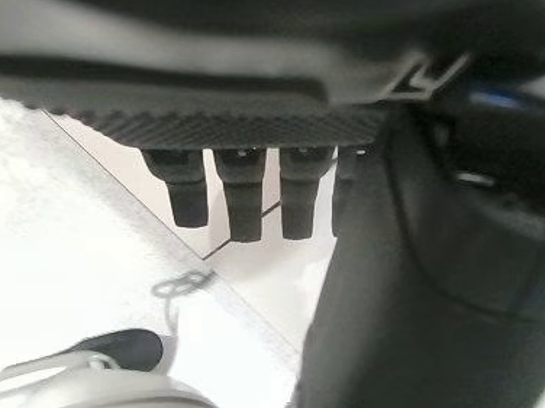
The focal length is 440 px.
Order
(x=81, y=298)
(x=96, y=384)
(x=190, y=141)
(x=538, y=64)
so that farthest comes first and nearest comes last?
(x=81, y=298), (x=96, y=384), (x=190, y=141), (x=538, y=64)

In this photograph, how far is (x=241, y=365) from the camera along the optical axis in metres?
0.635

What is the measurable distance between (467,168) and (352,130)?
0.024 metres

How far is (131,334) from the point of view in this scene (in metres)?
0.600

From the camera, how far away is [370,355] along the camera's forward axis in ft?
0.194

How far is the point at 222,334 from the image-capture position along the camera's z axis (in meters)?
0.635

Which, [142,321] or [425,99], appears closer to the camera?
[425,99]

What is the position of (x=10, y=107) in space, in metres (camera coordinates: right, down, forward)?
(-0.346, -0.123, 0.634)

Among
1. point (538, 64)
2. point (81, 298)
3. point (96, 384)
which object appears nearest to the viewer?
point (538, 64)

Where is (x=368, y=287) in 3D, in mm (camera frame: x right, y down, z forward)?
(13, 11, 58)

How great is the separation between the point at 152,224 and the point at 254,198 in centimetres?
51.6

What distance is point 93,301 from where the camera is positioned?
605 mm

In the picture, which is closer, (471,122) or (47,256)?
(471,122)

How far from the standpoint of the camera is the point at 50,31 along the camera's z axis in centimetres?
5.3

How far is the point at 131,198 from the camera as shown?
2.102 feet

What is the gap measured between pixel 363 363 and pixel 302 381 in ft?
0.068

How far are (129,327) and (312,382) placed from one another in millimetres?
594

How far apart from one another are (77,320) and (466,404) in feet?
2.065

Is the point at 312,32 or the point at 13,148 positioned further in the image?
the point at 13,148

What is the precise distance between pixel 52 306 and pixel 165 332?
15.1 cm

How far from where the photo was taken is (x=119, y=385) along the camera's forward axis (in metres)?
0.117

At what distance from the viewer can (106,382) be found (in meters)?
0.120

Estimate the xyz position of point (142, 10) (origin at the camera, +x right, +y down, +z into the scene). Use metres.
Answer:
(-0.013, -0.020, 0.051)
